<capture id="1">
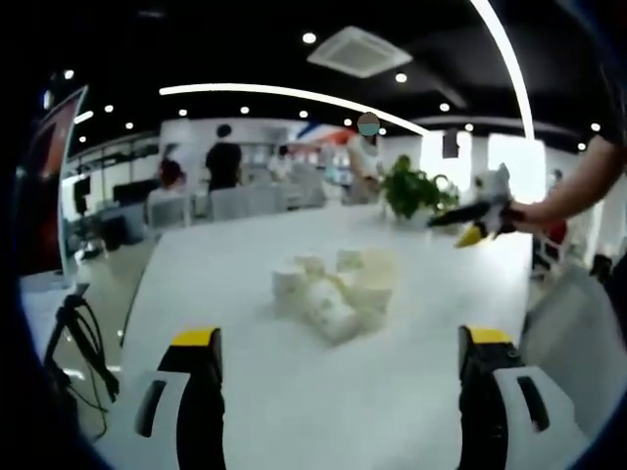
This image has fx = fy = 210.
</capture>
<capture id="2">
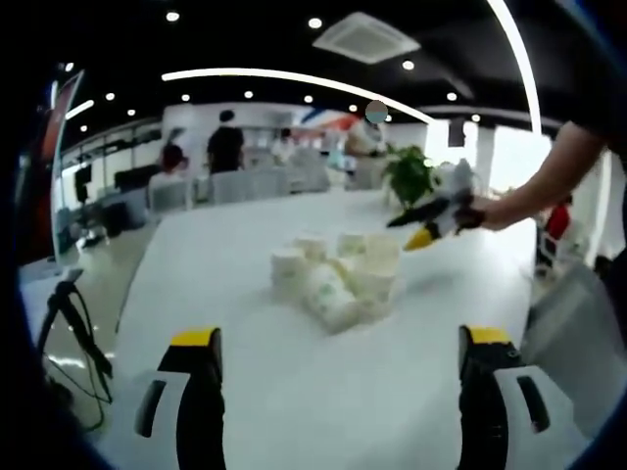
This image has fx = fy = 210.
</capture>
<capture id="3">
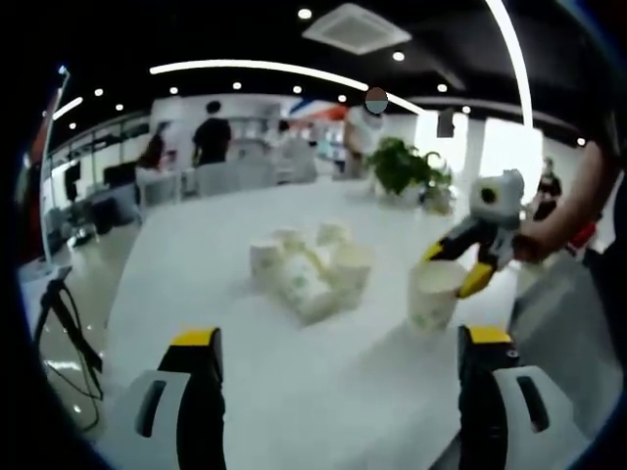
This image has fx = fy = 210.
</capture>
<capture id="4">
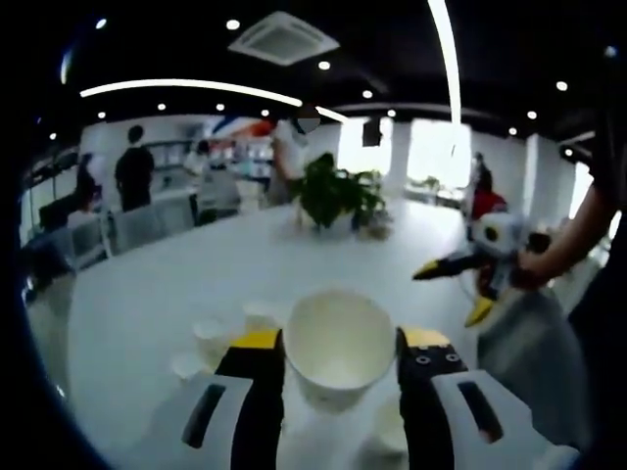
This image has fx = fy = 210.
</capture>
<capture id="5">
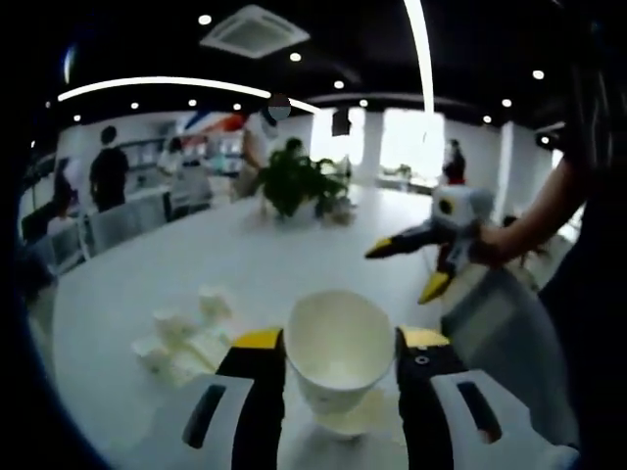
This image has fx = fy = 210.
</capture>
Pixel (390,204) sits 1360 mm from the camera.
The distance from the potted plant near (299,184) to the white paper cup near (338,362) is 731 mm.
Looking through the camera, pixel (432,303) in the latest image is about 420 mm away.
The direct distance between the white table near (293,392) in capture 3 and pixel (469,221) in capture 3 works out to 316 mm.
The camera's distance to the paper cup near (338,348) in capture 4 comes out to 97 mm.
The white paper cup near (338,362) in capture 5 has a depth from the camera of 90 mm.
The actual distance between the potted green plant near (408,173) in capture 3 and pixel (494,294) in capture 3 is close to 621 mm.
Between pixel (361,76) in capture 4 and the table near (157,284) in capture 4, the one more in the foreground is the table near (157,284) in capture 4.
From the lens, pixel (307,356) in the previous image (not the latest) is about 91 mm away.
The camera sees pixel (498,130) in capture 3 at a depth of 3341 mm.
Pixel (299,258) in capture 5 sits 589 mm from the camera.
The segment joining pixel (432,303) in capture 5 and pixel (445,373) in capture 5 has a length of 409 mm.
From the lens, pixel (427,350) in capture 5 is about 82 mm away.
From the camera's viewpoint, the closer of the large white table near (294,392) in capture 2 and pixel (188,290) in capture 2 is the large white table near (294,392) in capture 2.
